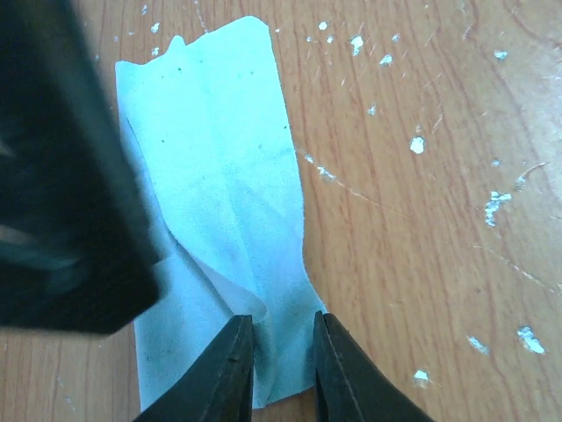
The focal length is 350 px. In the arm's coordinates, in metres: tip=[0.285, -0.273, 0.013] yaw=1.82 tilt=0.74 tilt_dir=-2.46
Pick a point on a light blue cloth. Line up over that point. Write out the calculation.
Light blue cloth: at (204, 113)
Going straight down, the gripper lands at: (289, 335)
Error right in the picture ≈ -0.033 m
Error up in the picture ≈ 0.078 m
Picture right, in the arm's axes = (cos(yaw), sin(yaw)) = (cos(1.82), sin(1.82)) = (-0.247, 0.969)
Picture up, in the arm's axes = (-sin(yaw), cos(yaw)) = (-0.969, -0.247)
Move = error right × picture right + error up × picture up = -0.033 × (-0.247, 0.969) + 0.078 × (-0.969, -0.247) = (-0.067, -0.051) m
New position = tip + move = (0.285, -0.273) + (-0.067, -0.051) = (0.218, -0.324) m
Length of the move = √((-0.067)² + (-0.051)²) = 0.084 m
Lined up already (within 0.02 m)? 0.084 ≥ 0.02, so no
